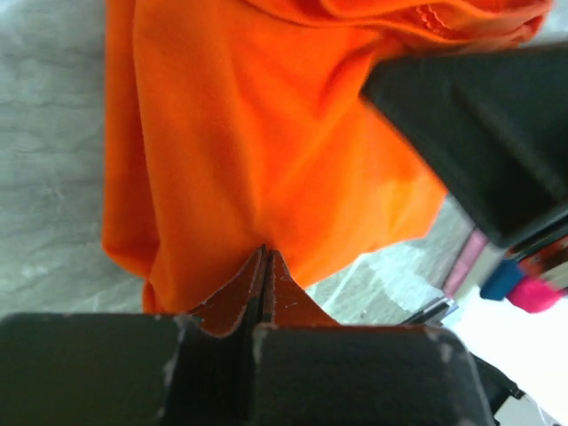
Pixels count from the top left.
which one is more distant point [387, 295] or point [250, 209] point [387, 295]
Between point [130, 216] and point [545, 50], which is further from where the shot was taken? point [130, 216]
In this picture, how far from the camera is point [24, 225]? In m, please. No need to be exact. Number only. 0.11
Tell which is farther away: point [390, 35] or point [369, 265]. point [369, 265]
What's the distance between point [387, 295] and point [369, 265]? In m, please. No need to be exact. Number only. 0.09
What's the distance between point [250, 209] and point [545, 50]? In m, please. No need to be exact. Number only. 0.10
